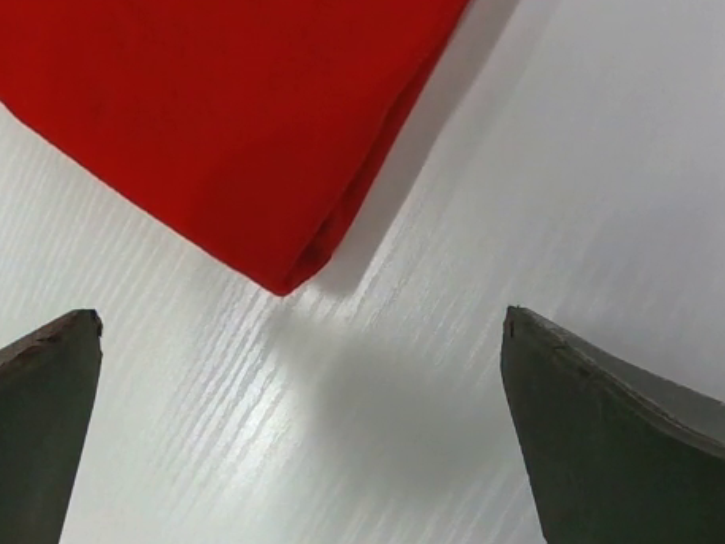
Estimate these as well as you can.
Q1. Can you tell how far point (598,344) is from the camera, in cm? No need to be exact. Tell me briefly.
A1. Along the camera's viewing axis, point (598,344) is 17 cm out.

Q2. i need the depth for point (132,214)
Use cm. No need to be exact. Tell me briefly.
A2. Seen from the camera, point (132,214) lies at a depth of 21 cm.

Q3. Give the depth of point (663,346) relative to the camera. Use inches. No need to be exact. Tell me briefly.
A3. Looking through the camera, point (663,346) is about 6 in away.

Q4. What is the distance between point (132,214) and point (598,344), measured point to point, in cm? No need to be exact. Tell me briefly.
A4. Point (132,214) and point (598,344) are 14 cm apart.

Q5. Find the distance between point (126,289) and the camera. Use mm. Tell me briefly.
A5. The range from the camera to point (126,289) is 205 mm.

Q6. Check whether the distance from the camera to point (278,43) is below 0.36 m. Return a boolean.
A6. True

